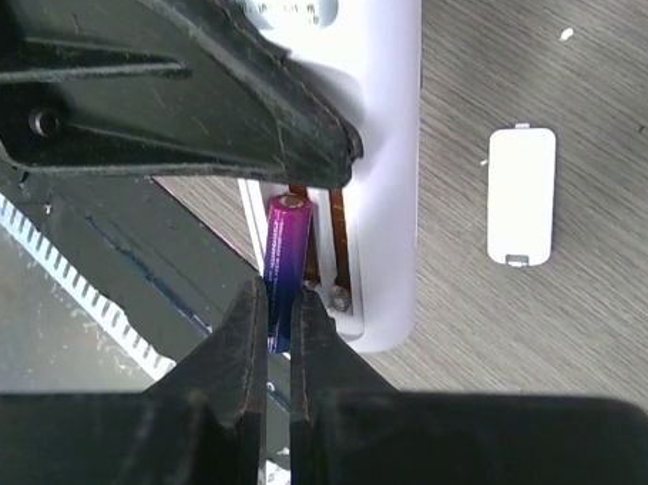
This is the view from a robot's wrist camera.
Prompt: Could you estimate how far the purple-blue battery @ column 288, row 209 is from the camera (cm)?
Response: About 13.1 centimeters

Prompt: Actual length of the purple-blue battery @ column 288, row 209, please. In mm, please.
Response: About 40 millimeters

